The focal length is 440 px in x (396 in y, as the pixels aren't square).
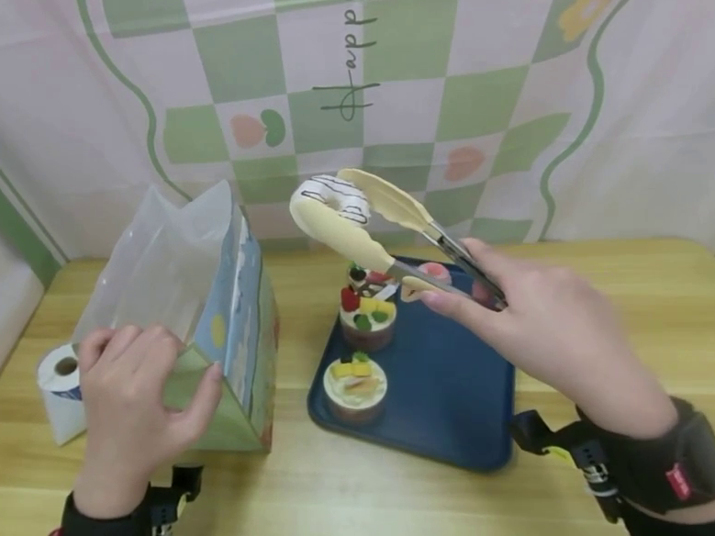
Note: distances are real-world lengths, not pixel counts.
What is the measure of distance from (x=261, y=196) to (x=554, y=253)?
0.438 meters

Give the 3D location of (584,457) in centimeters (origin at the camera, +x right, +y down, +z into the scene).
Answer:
(14.0, 13.4, 31.1)

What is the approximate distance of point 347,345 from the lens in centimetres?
58.4

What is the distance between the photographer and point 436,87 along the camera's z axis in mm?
491

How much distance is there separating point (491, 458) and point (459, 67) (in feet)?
1.466

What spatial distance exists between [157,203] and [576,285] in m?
0.374

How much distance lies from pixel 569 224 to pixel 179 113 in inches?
22.20

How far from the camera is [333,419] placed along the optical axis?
1.684ft

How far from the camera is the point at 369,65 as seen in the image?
469 millimetres

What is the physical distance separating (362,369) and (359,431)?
0.286 ft

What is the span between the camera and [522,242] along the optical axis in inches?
28.40

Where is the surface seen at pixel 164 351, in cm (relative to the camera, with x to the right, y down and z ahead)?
(-12.5, 6.1, 26.7)

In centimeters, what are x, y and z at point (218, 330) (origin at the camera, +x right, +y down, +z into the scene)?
(-10.6, 5.4, 32.5)

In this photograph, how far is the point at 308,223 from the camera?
1.158ft

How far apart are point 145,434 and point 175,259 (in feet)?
0.925

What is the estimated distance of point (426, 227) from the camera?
15.17 inches

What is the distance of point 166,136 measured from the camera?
508 mm

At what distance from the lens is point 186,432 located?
11.04 inches
